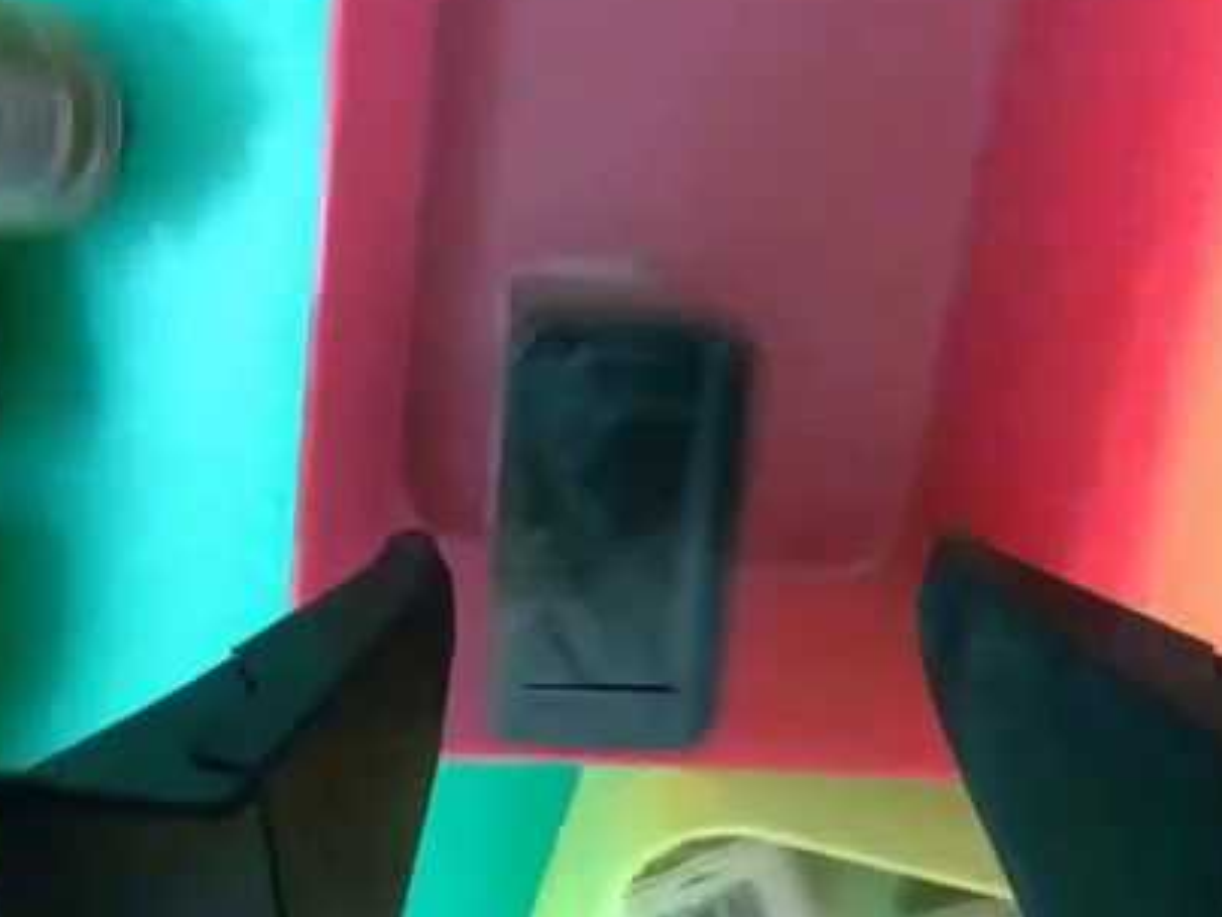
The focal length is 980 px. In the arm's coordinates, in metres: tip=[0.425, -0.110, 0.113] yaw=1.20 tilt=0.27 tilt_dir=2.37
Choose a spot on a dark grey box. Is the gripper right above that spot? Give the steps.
Dark grey box: at (615, 540)
Spot straight below the gripper: (658, 548)
Gap right in the image ≈ -0.006 m
Gap up in the image ≈ 0.001 m
Image right, in the arm's axes = (cos(yaw), sin(yaw)) = (cos(1.20), sin(1.20)) = (0.362, 0.932)
Image up, in the arm's axes = (-sin(yaw), cos(yaw)) = (-0.932, 0.362)
Move = gap right × image right + gap up × image up = -0.006 × (0.362, 0.932) + 0.001 × (-0.932, 0.362) = (-0.003, -0.005) m
Target = tip + move = (0.425, -0.110) + (-0.003, -0.005) = (0.422, -0.115) m
Distance to move = √((-0.003)² + (-0.005)²) = 0.006 m
Lined up (within 0.02 m)? 0.006 < 0.02, so yes
